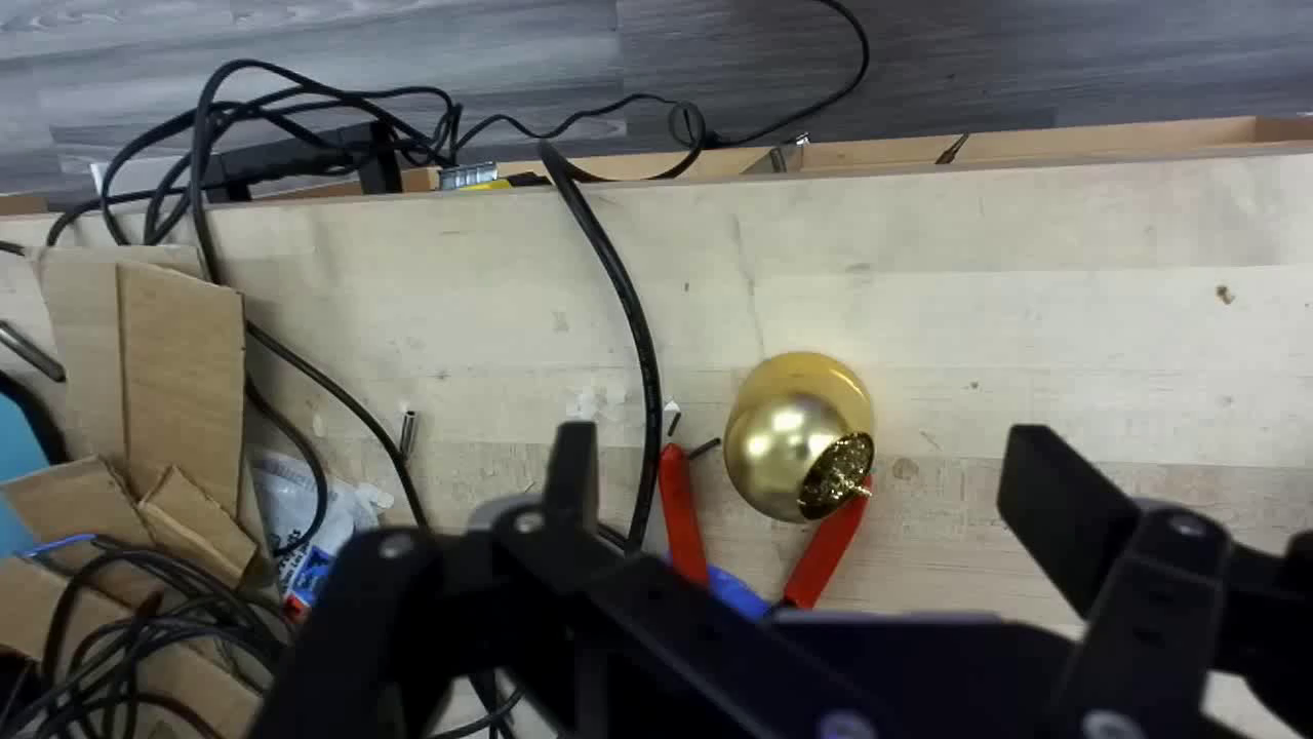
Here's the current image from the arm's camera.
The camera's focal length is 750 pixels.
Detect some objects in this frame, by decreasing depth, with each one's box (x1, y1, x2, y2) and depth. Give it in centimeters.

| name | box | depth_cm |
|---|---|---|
| brown cardboard piece | [0, 558, 260, 739] | 49.3 |
| black cable | [0, 537, 286, 739] | 49.1 |
| metal rod | [0, 320, 66, 383] | 46.9 |
| blue plastic object | [0, 394, 49, 556] | 46.7 |
| brown cardboard piece | [137, 467, 256, 587] | 45.6 |
| brown cardboard piece | [2, 458, 159, 605] | 44.8 |
| brown cardboard piece | [38, 246, 244, 516] | 43.0 |
| red handled pliers | [659, 439, 869, 609] | 39.2 |
| black cable | [539, 141, 663, 552] | 35.9 |
| gold metallic cup | [723, 352, 874, 522] | 31.3 |

